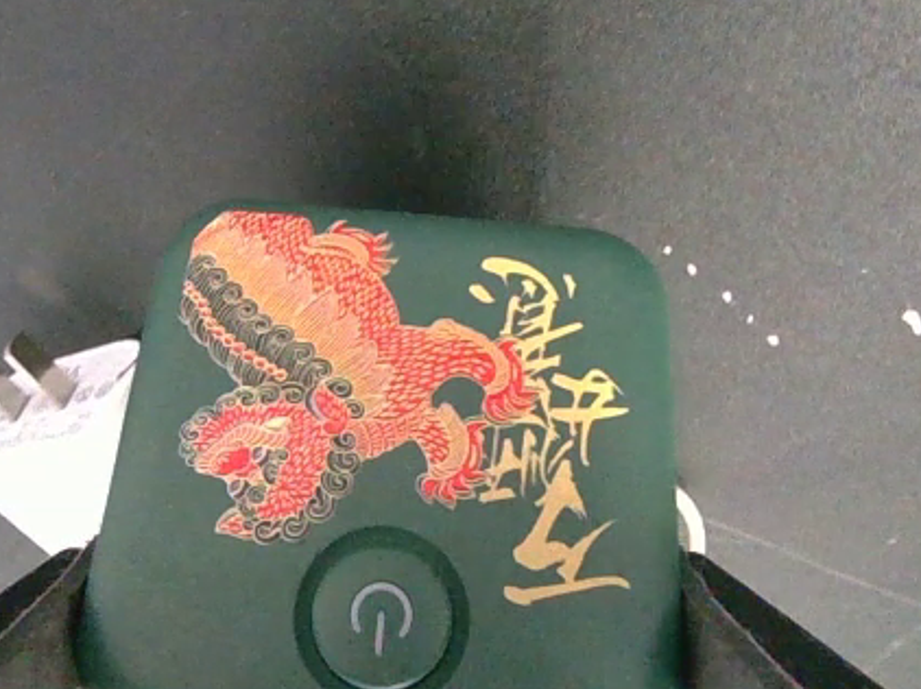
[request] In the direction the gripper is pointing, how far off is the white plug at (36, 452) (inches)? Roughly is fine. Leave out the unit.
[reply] 2
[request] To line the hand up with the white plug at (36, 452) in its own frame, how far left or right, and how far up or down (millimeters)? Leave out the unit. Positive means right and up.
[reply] -63, -21
